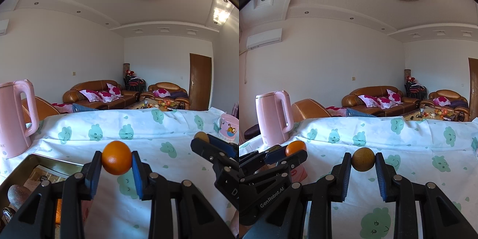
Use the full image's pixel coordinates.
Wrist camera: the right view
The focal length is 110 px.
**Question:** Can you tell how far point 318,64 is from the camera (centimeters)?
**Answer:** 213.4cm

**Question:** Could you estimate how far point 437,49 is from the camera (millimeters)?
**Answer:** 2679mm

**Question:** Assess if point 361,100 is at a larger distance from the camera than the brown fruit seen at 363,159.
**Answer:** Yes

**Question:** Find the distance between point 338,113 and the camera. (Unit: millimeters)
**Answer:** 1462mm

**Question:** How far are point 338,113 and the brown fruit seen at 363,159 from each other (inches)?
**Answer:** 54.6in

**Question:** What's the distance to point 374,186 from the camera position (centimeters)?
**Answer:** 18.4cm

